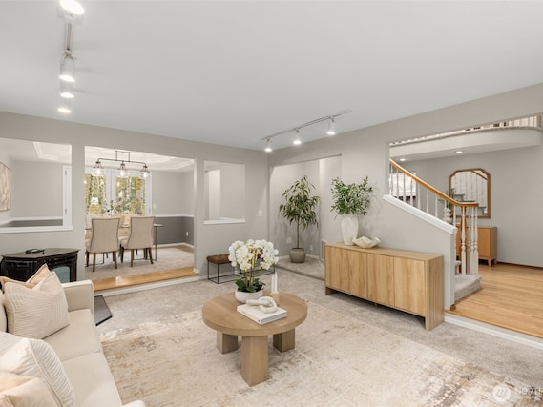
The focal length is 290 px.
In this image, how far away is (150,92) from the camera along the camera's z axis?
297 cm

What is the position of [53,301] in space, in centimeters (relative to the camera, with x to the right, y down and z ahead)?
(-153, 69, 205)

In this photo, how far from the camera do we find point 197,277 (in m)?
5.12

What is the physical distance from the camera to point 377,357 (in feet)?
8.37

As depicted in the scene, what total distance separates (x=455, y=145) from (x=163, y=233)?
7595 mm

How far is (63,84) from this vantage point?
217 cm

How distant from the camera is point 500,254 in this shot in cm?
587

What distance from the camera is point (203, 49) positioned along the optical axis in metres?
2.14

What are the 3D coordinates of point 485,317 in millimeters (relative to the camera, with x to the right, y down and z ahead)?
(2326, 1245, 3118)

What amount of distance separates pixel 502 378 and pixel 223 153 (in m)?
4.84

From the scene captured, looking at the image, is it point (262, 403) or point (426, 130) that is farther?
point (426, 130)

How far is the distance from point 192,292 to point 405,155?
17.3ft

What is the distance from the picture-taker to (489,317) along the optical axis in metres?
3.12

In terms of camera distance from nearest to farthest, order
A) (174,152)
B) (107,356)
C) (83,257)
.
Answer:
1. (107,356)
2. (83,257)
3. (174,152)

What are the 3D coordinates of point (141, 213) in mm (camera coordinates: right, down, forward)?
(-3714, 270, 8318)

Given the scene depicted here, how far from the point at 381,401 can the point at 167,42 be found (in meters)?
2.92

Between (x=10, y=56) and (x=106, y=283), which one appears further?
(x=106, y=283)

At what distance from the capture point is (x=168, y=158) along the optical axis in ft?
24.3

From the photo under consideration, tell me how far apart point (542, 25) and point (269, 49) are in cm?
178

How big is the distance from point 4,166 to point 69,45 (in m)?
4.05

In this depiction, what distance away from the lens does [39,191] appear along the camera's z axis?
702 centimetres

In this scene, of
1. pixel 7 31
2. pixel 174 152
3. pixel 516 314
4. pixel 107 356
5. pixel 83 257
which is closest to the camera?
pixel 7 31
